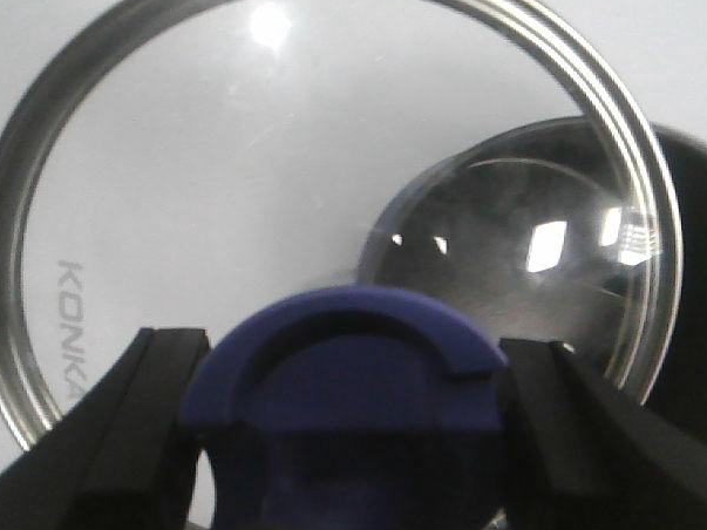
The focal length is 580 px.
Q1. I'd like the distance from the camera to point (417,440).
A1. around 93mm

Q2. Measure point (473,524) to point (161,282), straight line.
A2. around 220mm

Q3. Work out whether point (357,93) or point (473,524) is the more distant one.
A3. point (357,93)

Q4. Which is closer to the camera if you compare point (161,282) and point (20,233)?
A4. point (20,233)

Q5. Would you say point (355,511) sits under 40mm away from the camera? Yes or no?
A5. no

Q6. More than 50mm between the camera and point (317,337)? Yes or no?
A6. yes

Q7. Estimate, in the real 3D scene, the distance from point (355,511) to point (417,440).
A7. around 15mm

